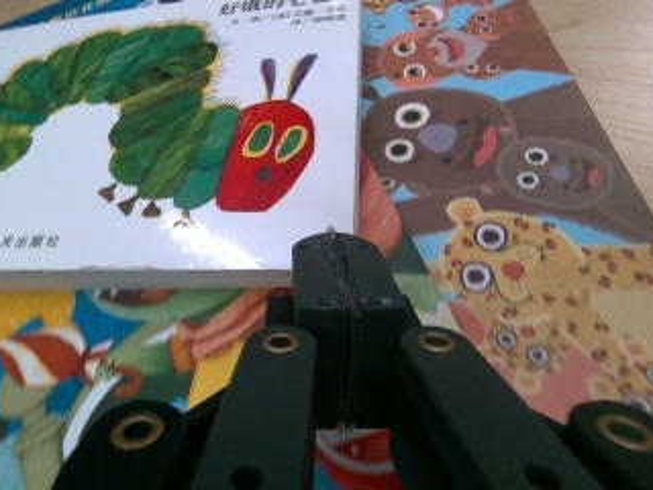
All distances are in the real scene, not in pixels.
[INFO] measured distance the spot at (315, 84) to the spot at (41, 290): 105 mm
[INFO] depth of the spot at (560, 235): 122 mm
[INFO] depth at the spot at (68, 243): 104 mm
